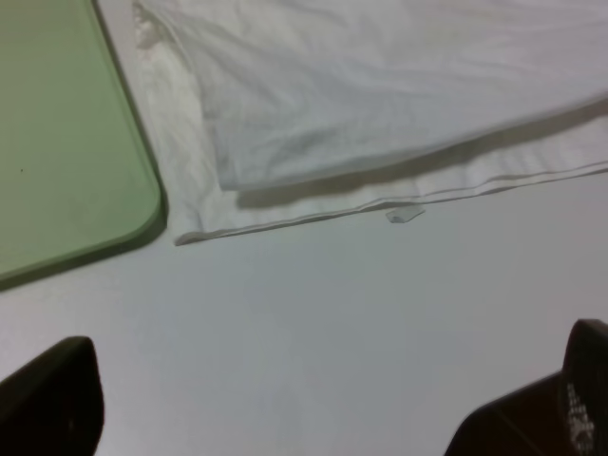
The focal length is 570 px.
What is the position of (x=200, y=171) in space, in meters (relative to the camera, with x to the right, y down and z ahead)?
(-0.081, -0.045, 0.432)

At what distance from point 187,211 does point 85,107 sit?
0.412ft

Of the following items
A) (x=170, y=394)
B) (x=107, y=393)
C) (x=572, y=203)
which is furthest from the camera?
(x=572, y=203)

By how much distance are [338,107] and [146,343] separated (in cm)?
32.5

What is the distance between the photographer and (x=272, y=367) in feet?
1.190

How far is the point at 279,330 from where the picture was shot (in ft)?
1.229

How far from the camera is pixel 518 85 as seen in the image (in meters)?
0.464

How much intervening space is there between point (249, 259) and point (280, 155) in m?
0.085

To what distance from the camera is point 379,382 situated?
36.3 cm

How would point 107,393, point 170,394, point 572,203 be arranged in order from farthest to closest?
point 572,203
point 170,394
point 107,393

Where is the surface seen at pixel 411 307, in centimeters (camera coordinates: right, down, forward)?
(6.9, 5.1, 38.8)

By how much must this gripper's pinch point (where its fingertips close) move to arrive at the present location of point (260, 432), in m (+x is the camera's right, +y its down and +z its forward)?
(-0.032, 0.089, 0.219)

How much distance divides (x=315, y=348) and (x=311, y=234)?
8.2 centimetres

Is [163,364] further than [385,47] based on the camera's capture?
No

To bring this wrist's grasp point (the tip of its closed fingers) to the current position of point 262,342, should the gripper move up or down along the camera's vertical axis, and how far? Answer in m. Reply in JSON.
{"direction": "down", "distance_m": 0.041}

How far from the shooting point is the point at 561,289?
0.408m

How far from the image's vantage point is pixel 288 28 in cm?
51.2

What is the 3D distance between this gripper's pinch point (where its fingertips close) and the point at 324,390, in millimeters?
244

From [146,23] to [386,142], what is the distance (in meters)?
0.240

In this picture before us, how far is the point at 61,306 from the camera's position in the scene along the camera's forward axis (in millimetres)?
372

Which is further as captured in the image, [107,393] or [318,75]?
[318,75]

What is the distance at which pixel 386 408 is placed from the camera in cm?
35.6

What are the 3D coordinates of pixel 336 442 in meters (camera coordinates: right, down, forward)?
(0.016, 0.125, 0.344)

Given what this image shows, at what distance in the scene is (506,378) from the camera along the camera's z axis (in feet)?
0.391

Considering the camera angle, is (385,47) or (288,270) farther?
(385,47)

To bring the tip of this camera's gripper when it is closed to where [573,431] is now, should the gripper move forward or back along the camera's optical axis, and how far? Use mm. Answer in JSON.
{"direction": "back", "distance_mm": 28}

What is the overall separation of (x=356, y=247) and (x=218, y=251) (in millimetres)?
97
